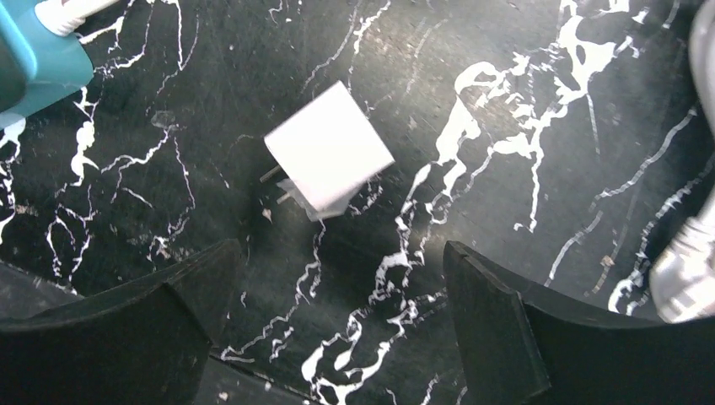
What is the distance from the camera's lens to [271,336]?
21.5 centimetres

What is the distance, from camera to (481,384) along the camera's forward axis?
10.7 cm

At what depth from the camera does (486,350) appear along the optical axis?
0.332 feet

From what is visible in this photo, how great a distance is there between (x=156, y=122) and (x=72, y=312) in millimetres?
127

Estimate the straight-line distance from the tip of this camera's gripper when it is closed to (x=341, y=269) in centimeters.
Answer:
5.6

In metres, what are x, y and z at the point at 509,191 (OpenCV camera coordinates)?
(0.079, -0.007, 0.189)

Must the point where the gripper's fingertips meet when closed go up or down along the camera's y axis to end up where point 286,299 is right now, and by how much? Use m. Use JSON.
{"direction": "down", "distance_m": 0.036}

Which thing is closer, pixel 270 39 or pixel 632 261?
pixel 270 39

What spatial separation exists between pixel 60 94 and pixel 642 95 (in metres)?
0.278

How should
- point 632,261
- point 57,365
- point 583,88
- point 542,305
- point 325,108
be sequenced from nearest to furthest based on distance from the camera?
point 57,365 < point 542,305 < point 325,108 < point 583,88 < point 632,261

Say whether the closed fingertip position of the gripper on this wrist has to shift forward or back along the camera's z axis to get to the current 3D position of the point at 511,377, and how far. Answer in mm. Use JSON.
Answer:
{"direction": "back", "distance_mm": 63}

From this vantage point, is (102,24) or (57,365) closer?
(57,365)

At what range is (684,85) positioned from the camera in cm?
17.4

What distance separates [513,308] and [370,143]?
0.092 meters

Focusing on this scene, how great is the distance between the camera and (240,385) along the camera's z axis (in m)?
0.227

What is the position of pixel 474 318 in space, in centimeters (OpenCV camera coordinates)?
(3.6, 3.4, 11.2)

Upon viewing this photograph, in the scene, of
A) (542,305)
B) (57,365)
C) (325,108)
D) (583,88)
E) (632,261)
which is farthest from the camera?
(632,261)

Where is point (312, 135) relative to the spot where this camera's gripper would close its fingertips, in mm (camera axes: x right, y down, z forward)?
(-11, -47, 4)

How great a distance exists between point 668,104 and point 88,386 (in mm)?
244

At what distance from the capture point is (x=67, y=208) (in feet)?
0.632

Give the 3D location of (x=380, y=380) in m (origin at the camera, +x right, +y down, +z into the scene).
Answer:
(0.014, 0.107, 0.224)

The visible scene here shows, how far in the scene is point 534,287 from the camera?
9.4cm

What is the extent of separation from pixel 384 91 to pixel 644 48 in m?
0.123

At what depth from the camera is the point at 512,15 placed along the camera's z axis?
16.5cm

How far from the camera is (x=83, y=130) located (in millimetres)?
180

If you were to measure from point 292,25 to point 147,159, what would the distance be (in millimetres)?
98

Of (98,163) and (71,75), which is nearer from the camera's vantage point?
(71,75)
